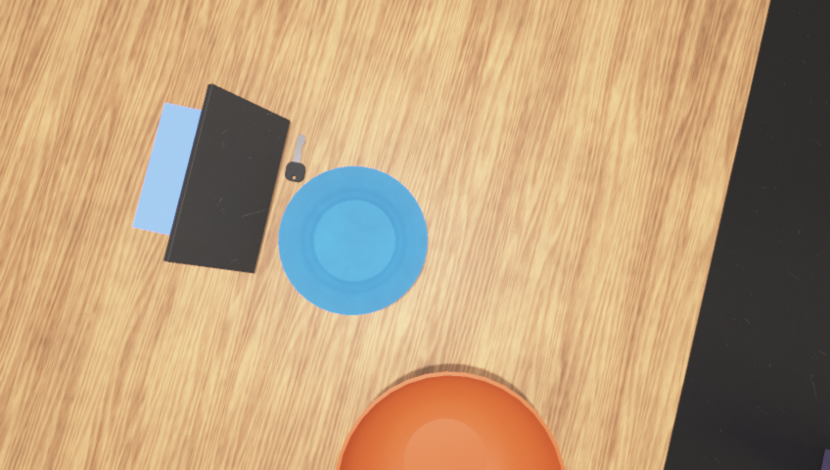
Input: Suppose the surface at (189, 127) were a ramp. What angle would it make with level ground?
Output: 0°
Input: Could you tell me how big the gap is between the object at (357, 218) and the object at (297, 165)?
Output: 16 mm
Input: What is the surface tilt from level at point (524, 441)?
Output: 48°
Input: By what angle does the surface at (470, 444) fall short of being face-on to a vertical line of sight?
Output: 0°
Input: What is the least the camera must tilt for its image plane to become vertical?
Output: 86°
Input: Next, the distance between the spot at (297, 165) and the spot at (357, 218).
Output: 81 mm
